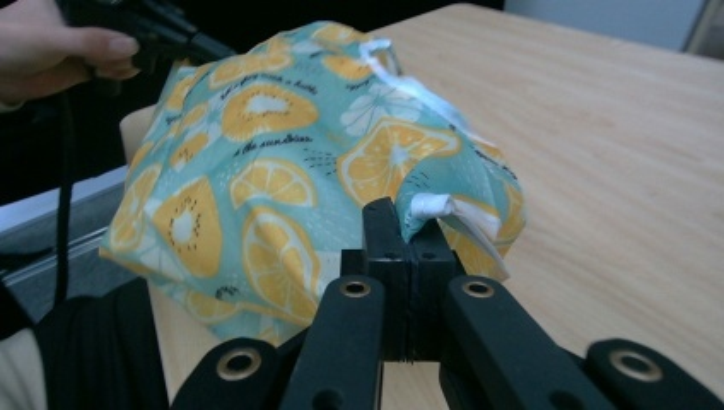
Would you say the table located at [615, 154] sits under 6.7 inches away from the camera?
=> No
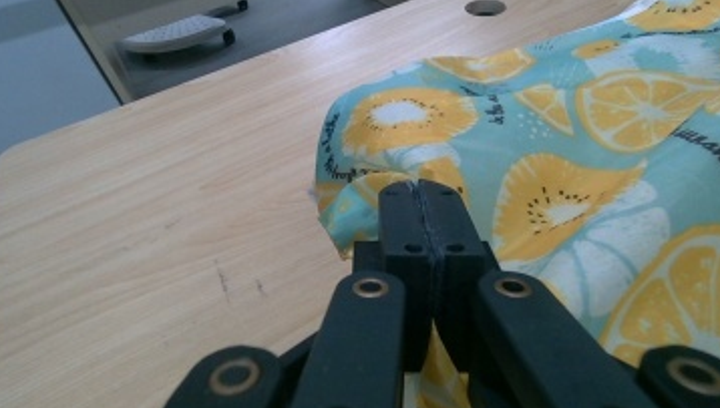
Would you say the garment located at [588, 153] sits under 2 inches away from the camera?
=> No
